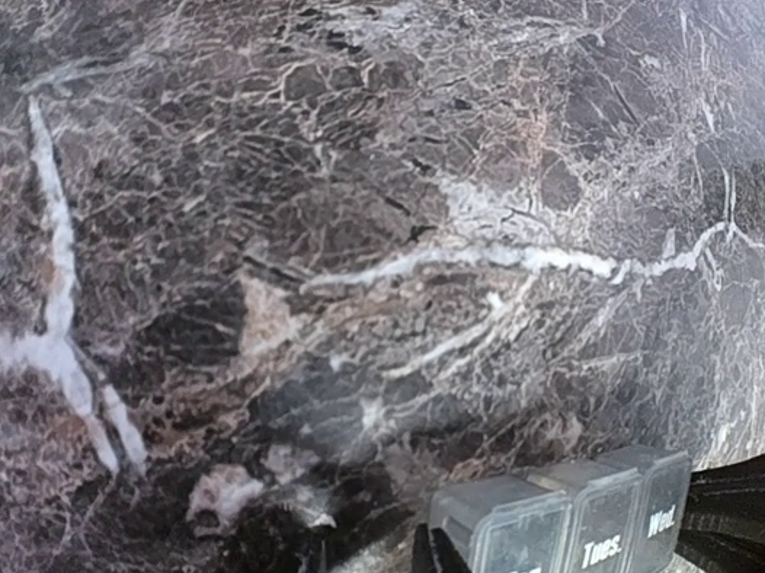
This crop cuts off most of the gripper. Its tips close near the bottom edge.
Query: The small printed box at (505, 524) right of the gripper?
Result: Yes
